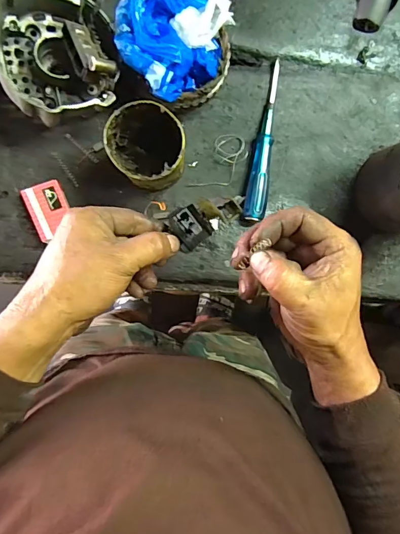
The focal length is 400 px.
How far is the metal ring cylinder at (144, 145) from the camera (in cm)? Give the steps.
Edges: (144, 99), (144, 189)
Actual span across the line of sight ≈ 9.8 cm
Span in the image = 189 - 99 = 90 px
Distance from the camera = focal length * actual span / span in the image = 400 * 9.8 / 90 = 43.6 cm
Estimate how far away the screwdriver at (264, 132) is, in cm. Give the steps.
Edges: (277, 58), (251, 223)
Actual span across the line of sight ≈ 20.6 cm
Span in the image = sqrt((277 - 251)^2 + (223 - 58)^2) = 167 px
Distance from the camera = focal length * actual span / span in the image = 400 * 20.6 / 167 = 49.3 cm
